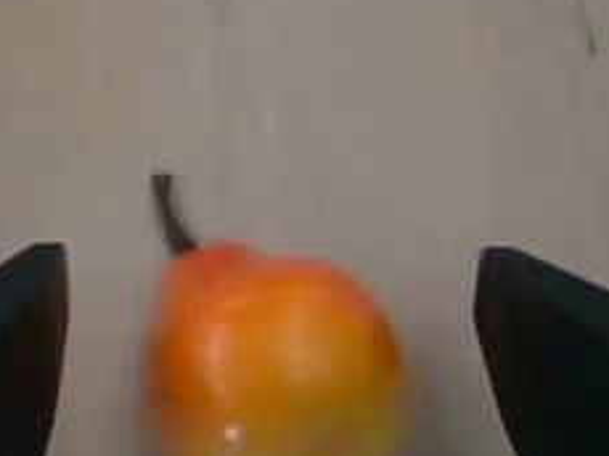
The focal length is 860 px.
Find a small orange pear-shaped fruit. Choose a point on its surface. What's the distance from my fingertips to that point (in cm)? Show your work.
Where the fingertips would meet: at (283, 287), depth ≈ 10.9 cm
Small orange pear-shaped fruit: at (274, 375), depth ≈ 9.7 cm
Forward = object depth − fingertip depth = 9.7 − 10.9 = -1.2 cm
Right of the fingertips ≈ -0.2 cm
Down from the fingertips ≈ 0.8 cm
Straight-line distance = √(forward² + right² + down²) = √((-1.2)² + (-0.2)² + 0.8²) = 1.5 cm
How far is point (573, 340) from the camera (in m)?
0.083
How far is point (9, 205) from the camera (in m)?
0.130
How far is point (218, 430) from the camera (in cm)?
9.6
